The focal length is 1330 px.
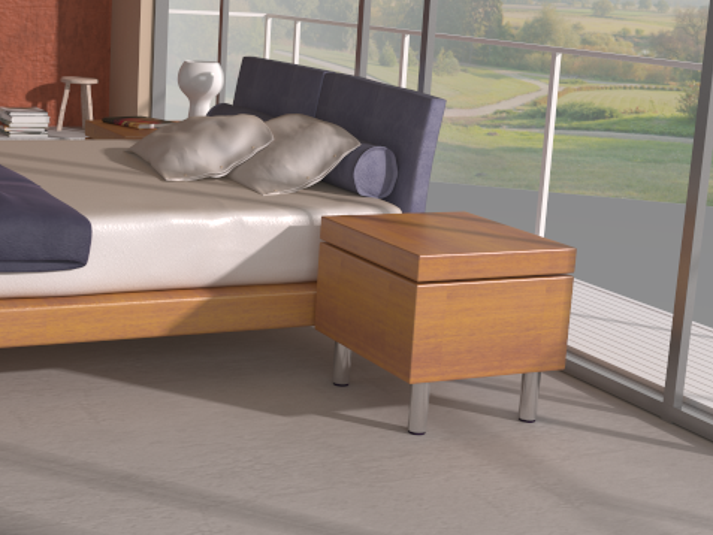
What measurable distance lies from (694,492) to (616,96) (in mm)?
21256

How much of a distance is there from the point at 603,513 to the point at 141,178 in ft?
7.20

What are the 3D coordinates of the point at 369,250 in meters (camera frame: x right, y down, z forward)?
(0.04, -0.05, 4.07)

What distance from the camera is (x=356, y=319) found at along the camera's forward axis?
4169mm

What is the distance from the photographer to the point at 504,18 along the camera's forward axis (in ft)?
80.1

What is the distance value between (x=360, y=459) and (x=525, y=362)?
0.65 metres

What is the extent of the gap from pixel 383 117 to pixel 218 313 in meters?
1.10

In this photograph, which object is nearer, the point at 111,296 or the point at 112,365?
the point at 111,296

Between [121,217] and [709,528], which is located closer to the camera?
[709,528]

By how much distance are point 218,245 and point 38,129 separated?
4.16 metres

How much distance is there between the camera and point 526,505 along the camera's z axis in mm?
3522

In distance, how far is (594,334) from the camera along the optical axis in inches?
198

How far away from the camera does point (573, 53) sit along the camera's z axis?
5858 mm

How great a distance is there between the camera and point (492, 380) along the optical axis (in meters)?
4.62

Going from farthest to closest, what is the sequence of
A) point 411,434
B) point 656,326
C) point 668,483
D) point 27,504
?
1. point 656,326
2. point 411,434
3. point 668,483
4. point 27,504

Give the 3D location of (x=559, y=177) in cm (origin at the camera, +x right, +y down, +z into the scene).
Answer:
(376, -168, 2479)

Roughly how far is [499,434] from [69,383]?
54.5 inches

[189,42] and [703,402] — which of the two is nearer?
[703,402]

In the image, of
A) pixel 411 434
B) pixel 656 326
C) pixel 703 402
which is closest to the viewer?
pixel 411 434

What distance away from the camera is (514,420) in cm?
421

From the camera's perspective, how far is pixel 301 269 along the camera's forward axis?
4469 millimetres

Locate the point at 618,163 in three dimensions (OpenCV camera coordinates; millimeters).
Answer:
(4776, -1906, 24529)

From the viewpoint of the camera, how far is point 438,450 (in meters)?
3.89
